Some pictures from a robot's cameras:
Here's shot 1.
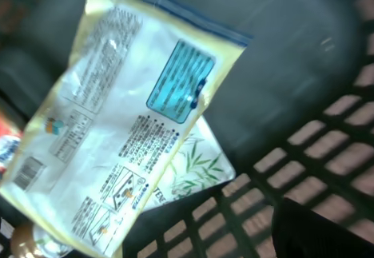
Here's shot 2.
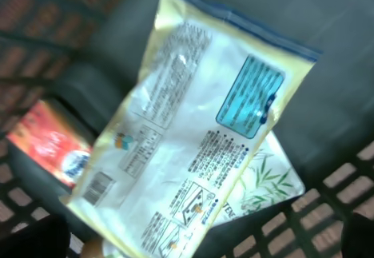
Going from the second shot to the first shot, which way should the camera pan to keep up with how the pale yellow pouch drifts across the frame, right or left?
Left
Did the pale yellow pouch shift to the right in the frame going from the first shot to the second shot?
Yes
